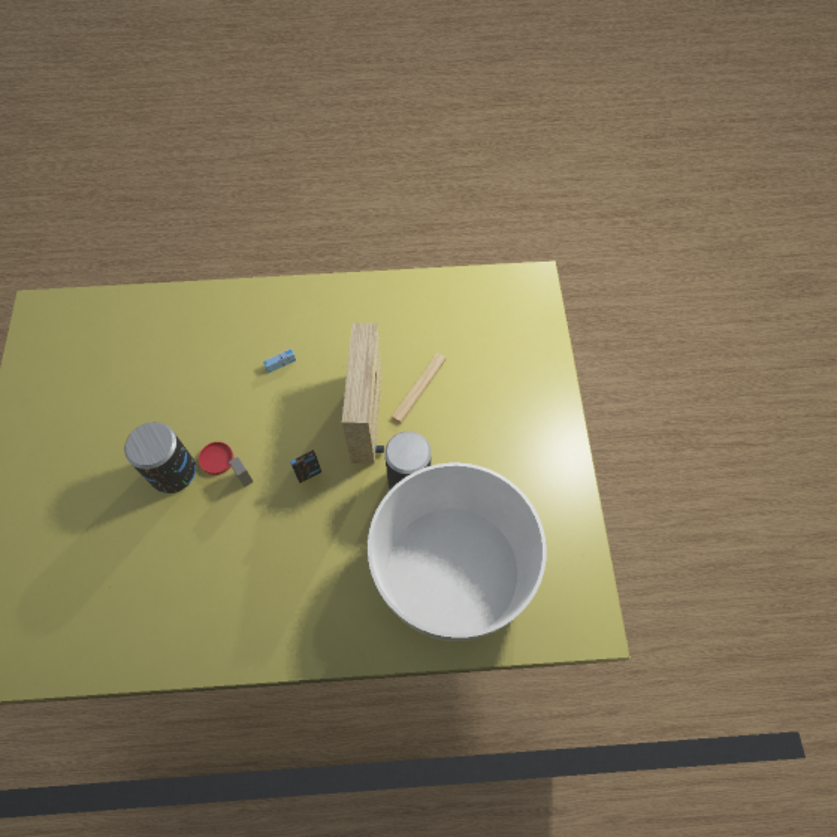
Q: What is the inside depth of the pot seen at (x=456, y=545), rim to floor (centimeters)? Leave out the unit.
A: 13.3
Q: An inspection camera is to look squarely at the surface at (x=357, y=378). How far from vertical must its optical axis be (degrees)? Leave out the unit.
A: 0
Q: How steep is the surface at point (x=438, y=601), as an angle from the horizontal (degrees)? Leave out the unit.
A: 0
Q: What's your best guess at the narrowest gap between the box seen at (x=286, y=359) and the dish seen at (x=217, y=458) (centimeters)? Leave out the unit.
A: 14.3
